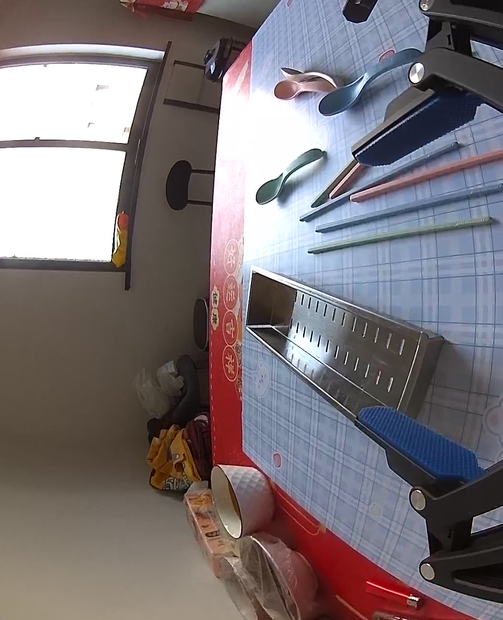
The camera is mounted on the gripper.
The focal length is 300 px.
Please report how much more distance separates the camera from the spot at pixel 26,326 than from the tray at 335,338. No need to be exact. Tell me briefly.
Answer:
79cm more distance.
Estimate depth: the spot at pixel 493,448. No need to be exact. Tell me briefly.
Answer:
Estimated at 14cm.
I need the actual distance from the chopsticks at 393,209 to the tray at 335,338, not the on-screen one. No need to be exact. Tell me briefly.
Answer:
Around 15cm.
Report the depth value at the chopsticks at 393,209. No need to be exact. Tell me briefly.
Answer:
23cm from the camera.
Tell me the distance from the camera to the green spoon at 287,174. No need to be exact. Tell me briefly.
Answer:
I'd say 37cm.
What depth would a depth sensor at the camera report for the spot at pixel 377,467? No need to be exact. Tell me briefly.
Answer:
Looks like 25cm.
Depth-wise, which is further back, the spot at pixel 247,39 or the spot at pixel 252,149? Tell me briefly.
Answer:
The spot at pixel 247,39, by depth.
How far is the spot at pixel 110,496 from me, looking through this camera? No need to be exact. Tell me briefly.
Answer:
86cm or so.
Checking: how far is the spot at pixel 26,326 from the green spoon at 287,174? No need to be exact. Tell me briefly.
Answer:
About 136cm.
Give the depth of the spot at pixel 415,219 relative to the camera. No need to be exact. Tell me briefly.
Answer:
I'd estimate 22cm.
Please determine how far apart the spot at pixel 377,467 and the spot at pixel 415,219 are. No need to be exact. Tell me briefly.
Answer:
approx 24cm
